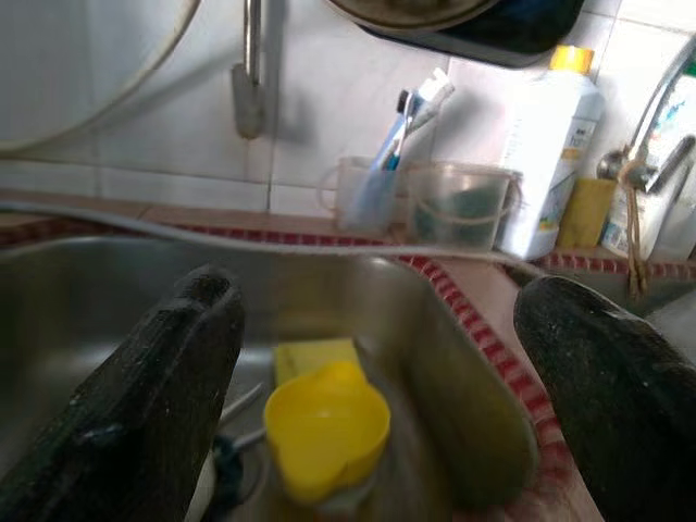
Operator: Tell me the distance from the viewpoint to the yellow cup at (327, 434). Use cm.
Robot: 36.4
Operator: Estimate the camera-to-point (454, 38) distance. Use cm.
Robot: 46.0
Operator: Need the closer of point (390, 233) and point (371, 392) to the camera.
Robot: point (371, 392)
